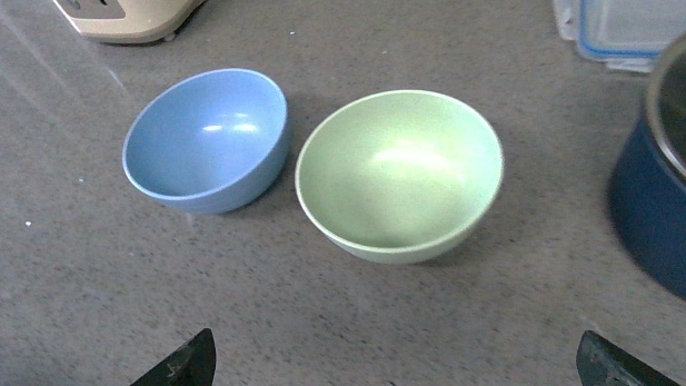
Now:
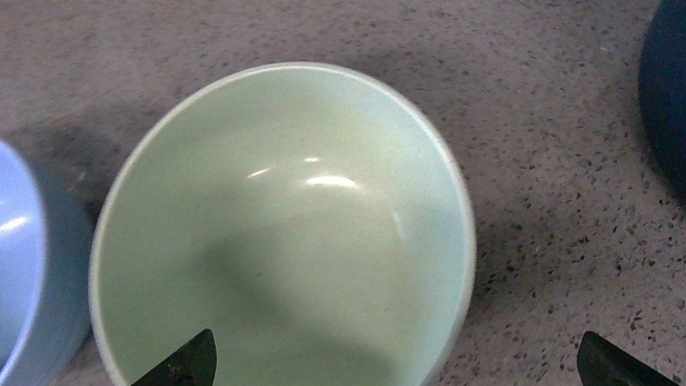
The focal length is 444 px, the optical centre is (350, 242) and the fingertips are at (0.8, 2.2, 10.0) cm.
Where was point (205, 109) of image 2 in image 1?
[382, 101]
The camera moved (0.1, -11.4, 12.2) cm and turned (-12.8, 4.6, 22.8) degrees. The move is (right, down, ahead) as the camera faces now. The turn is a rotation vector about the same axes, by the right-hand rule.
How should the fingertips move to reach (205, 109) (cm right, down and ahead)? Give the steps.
Match in image 1: (382, 101)
Lens distortion: small
Without the rotation = (382, 101) rotated by (12.8, -4.6, -22.8) degrees = (264, -11)
Disparity in y = -11 - 109 = -120 px
Pixels from centre = -11 - 242 = -253 px
Depth = (focal length × move down - pixels from centre × move ahead) / disparity = (444 × (-11.4) - (-253) × 12.2) / (-120) = (-5061.6 - (-3086.6)) / (-120) = -1975 / (-120) = 16.5 cm
Right of the camera = (x - centre x) × depth / focal length = (205 - 350) × 16.5 / 444 = -5.4 cm
Down from the camera = (y - centre y) × depth / focal length = (109 - 242) × 16.5 / 444 = -4.9 cm
From the fingertips = (right, down, depth) - fingertips = (-5.4, -4.9, 16.5) - (0.8, 2.2, 10.0) = (-6.2, -7.1, 6.5) cm
Between the fingers? no
